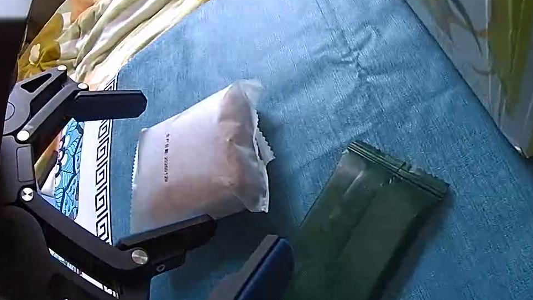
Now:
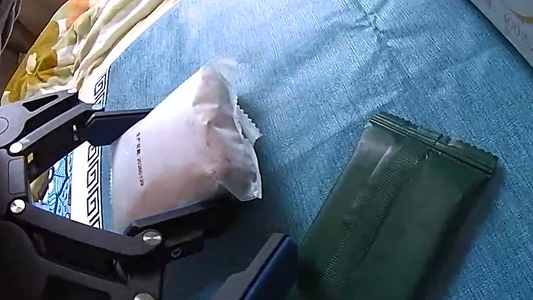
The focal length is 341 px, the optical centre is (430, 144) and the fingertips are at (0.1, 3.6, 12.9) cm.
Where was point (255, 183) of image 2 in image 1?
[264, 198]
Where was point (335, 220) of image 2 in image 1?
[315, 229]
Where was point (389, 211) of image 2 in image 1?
[358, 225]
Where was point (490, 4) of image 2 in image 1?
[452, 51]
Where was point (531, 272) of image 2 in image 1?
[472, 280]
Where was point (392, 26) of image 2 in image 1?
[372, 64]
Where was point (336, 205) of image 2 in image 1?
[317, 217]
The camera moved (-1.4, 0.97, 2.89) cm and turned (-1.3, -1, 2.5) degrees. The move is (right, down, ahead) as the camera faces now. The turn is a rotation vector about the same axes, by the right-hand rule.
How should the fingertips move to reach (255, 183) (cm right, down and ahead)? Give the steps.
Match in image 1: (264, 198)
Lens distortion: too large to triangulate
Depth by eye ≈ 13.2 cm
Right of the camera ≈ -7.5 cm
Down from the camera ≈ 1.7 cm
From the fingertips = (right, down, depth) - fingertips = (-7.5, 1.7, 13.2) - (0.1, 3.6, 12.9) = (-7.6, -1.9, 0.3) cm
Would the fingertips close on that exact spot? no
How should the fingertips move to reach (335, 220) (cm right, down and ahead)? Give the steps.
Match in image 1: (315, 229)
Lens distortion: small
Without the rotation = (315, 229) rotated by (1.3, 1, -2.5) degrees = (326, 225)
Parallax in x = 326 - 335 = -9 px, too small to triangulate
Depth by eye ≈ 13.0 cm
Right of the camera ≈ -3.8 cm
Down from the camera ≈ 3.0 cm
From the fingertips = (right, down, depth) - fingertips = (-3.8, 3.0, 13.0) - (0.1, 3.6, 12.9) = (-3.9, -0.6, 0.1) cm
Would the fingertips close on that exact spot? maybe
